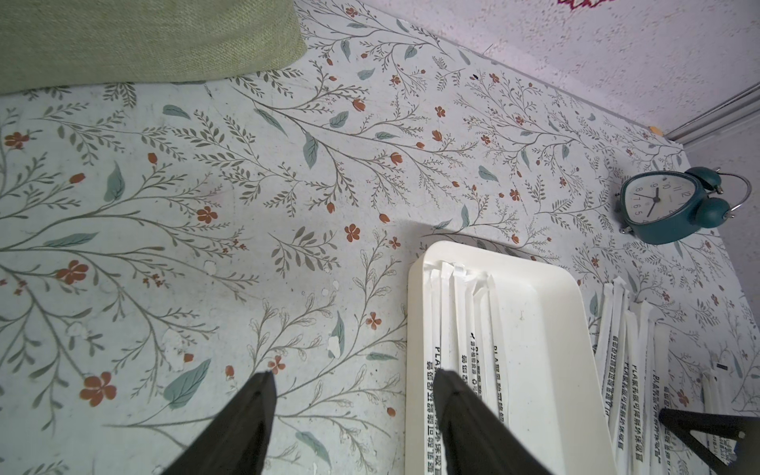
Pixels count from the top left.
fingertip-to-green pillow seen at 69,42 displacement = left by 18.0 cm, up by 11.4 cm and forward by 13.2 cm
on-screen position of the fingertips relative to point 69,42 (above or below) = below
